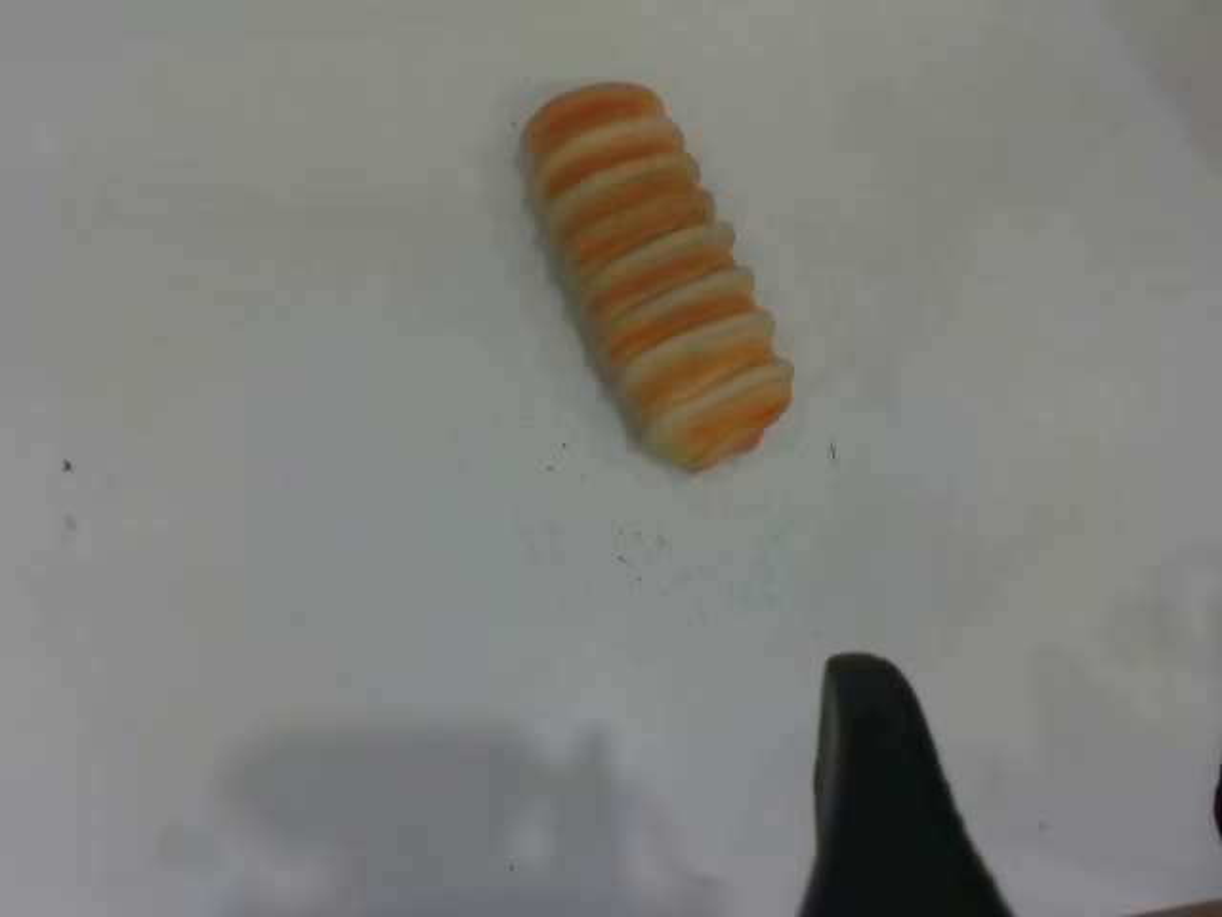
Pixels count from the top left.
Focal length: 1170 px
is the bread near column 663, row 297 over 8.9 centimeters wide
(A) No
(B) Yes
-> (A)
